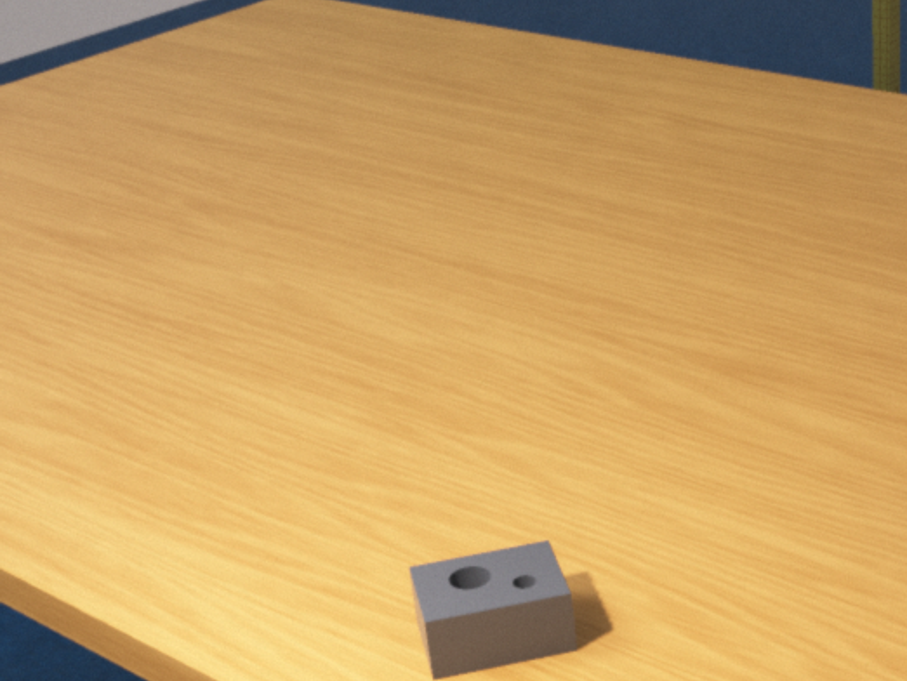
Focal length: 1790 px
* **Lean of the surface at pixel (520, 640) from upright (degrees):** 0
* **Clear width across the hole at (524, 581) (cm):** 1.2
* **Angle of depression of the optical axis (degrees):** 25
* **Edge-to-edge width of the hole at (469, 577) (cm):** 2.1
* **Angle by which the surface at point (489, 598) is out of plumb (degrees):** 89
